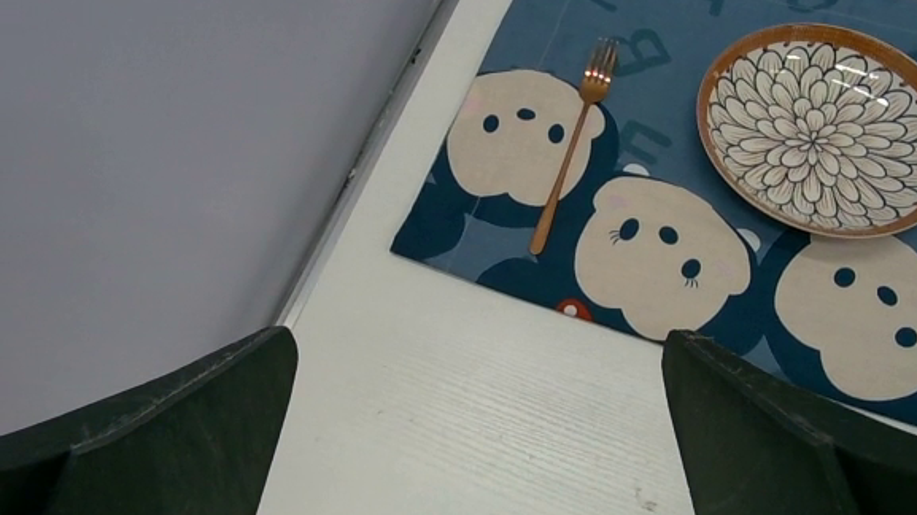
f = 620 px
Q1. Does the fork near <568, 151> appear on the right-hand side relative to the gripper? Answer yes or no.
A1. Yes.

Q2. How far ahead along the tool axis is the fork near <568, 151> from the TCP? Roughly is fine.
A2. 13 inches.

